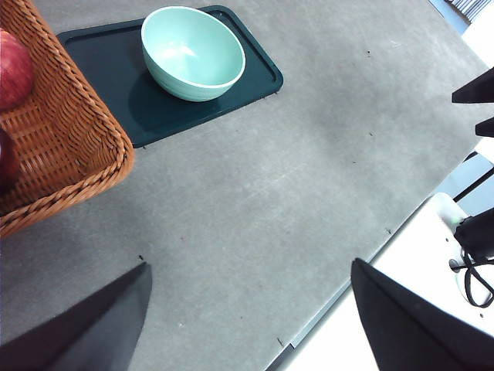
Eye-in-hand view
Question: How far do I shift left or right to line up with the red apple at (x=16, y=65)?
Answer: Left 199 millimeters

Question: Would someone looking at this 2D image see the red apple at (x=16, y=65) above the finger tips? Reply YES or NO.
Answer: YES

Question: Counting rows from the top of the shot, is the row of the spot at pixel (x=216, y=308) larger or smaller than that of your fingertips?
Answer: Larger

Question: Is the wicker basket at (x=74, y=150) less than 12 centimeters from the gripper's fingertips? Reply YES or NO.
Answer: NO

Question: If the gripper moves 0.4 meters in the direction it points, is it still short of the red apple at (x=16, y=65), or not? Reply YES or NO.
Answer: NO

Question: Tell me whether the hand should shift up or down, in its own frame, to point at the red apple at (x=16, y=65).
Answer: Up

